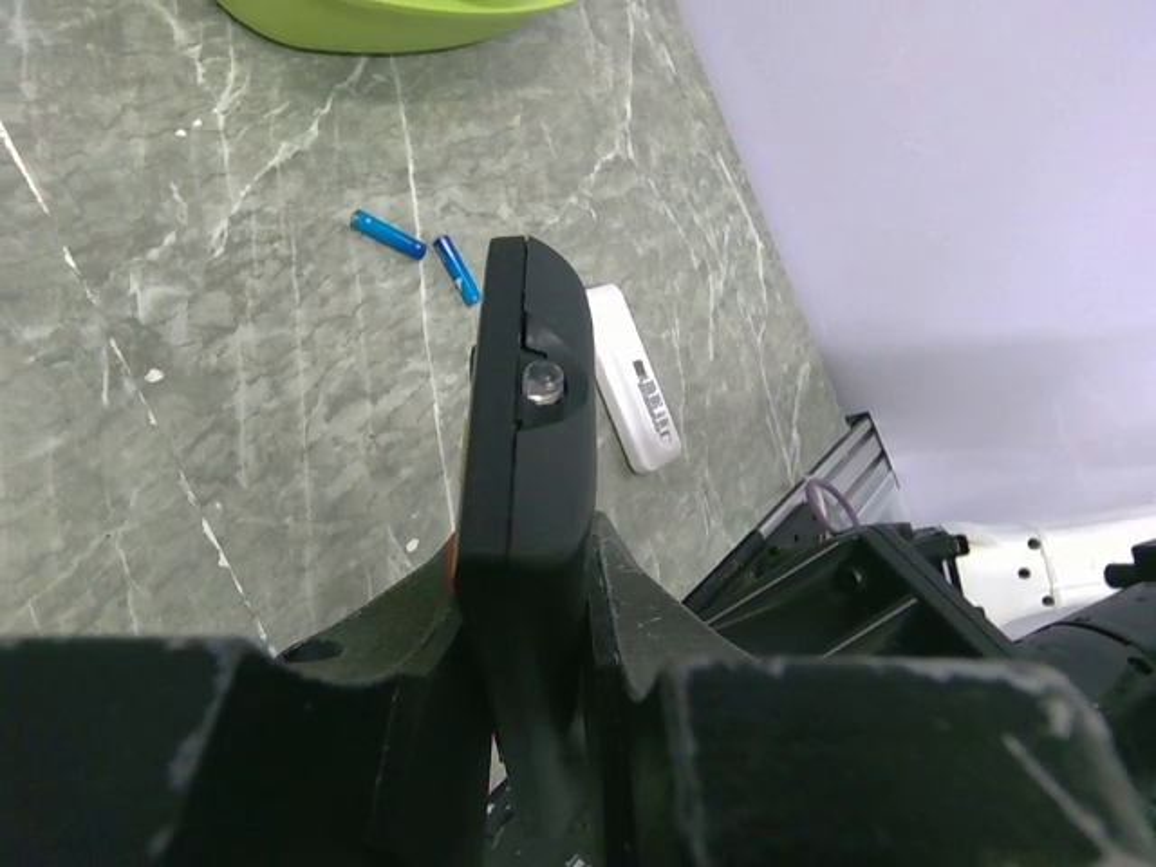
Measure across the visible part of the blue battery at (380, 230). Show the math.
Actual span ≈ 4.3 cm
Edges: (352, 217), (425, 253)
Apparent span = √((425 − 352)² + (253 − 217)²) = 81 px
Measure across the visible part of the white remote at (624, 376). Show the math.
Actual span ≈ 13.0 cm
Edges: (591, 290), (660, 466)
Apparent span = √((660 − 591)² + (466 − 290)²) = 189 px
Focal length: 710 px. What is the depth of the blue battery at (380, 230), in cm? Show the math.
Depth = focal length × actual span ÷ apparent span = 710 × 4.3 ÷ 81 = 37.7 cm
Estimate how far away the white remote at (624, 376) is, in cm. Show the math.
Depth = focal length × actual span ÷ apparent span = 710 × 13.0 ÷ 189 = 48.8 cm
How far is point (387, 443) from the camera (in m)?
0.370
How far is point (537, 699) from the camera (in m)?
0.092
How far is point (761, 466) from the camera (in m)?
0.609
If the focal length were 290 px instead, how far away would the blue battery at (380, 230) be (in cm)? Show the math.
Depth = focal length × actual span ÷ apparent span = 290 × 4.3 ÷ 81 = 15.4 cm
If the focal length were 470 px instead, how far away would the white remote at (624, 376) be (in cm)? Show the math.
Depth = focal length × actual span ÷ apparent span = 470 × 13.0 ÷ 189 = 32.3 cm
